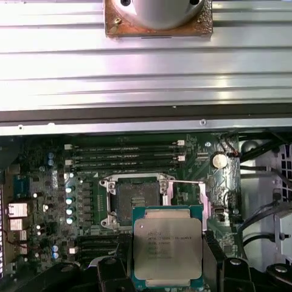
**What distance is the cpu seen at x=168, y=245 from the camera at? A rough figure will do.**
15 centimeters.

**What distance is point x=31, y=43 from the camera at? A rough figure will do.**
36 centimeters.

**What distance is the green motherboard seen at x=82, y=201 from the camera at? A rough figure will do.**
33 centimeters.

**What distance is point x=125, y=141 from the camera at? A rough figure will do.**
33 centimeters.

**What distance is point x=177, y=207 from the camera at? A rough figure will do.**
16 centimeters.

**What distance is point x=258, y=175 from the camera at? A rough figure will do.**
35 centimeters.

